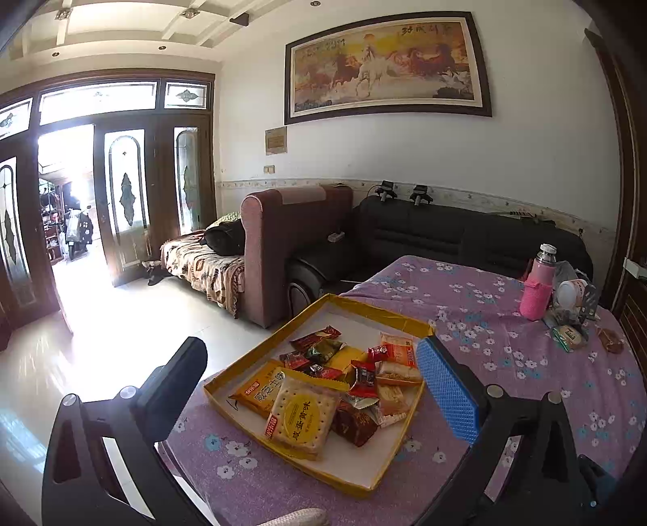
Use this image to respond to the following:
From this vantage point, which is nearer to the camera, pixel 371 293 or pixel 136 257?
pixel 371 293

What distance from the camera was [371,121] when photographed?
175.8cm

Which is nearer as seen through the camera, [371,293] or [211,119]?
[371,293]

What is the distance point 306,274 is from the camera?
1515mm

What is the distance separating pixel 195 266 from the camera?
6.520ft

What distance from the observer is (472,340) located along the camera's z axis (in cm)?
40.5

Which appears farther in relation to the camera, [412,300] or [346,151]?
[346,151]

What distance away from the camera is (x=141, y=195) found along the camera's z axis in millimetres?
2373

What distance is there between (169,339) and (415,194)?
2057mm

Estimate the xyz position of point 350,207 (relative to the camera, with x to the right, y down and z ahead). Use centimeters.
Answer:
(33.2, -48.5, 204.9)

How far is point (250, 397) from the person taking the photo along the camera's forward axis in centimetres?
27.5

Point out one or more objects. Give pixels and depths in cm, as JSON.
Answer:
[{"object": "framed horse painting", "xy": [384, 65], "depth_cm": 149.0}, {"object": "large cracker packet", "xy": [301, 417], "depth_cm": 23.2}, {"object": "black sofa", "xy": [445, 235], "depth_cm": 146.0}]

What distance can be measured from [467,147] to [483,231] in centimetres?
63.4

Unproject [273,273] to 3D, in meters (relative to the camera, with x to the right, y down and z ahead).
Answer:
(-0.236, 0.050, 1.562)

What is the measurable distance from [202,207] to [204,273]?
5.303ft

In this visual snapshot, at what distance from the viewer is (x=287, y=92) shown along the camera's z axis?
2.120m

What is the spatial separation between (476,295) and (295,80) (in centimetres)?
250.3

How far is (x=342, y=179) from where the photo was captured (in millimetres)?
2101
